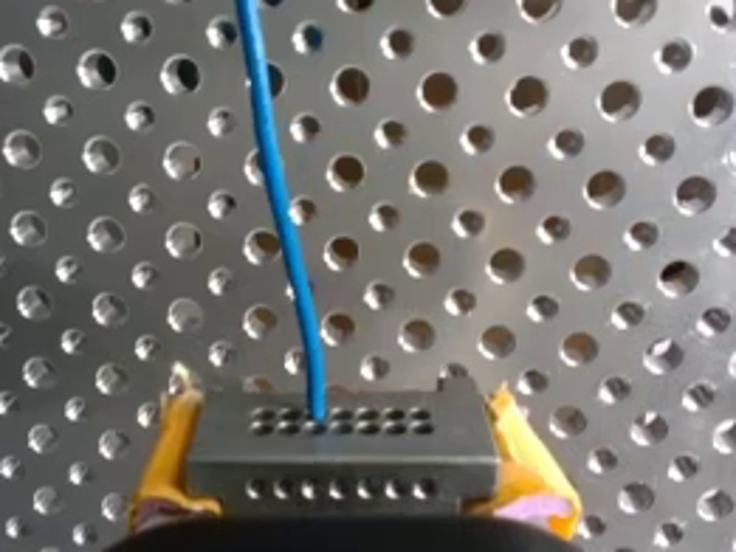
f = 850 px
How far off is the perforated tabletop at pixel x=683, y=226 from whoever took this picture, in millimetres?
204
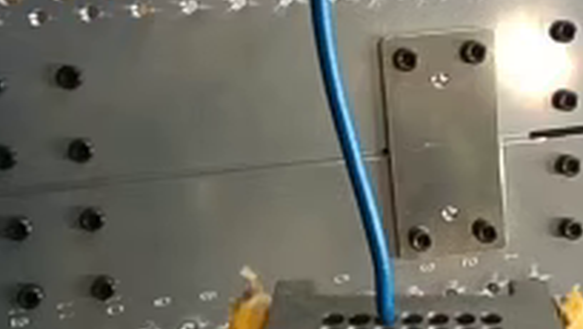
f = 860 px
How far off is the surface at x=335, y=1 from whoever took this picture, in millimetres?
369
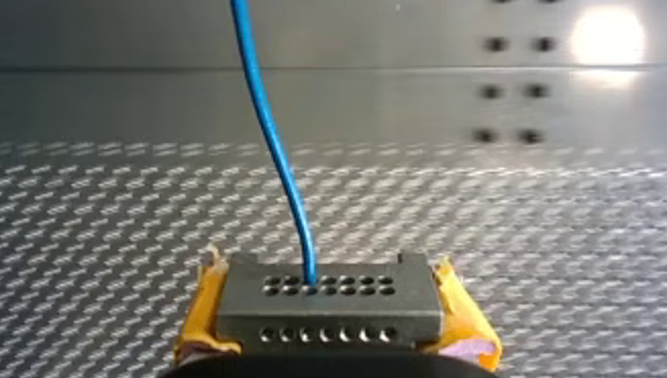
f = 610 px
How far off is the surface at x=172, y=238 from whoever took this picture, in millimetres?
456
